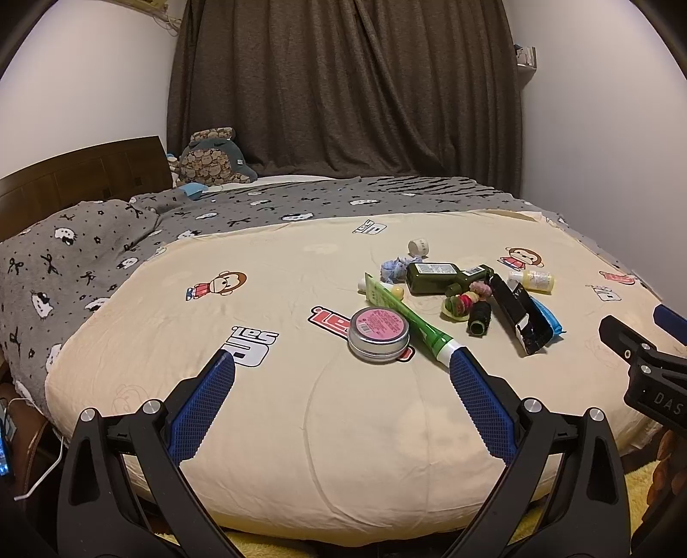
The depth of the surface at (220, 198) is 117 cm.
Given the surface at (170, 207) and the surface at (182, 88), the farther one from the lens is the surface at (182, 88).
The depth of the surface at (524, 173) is 156 cm.
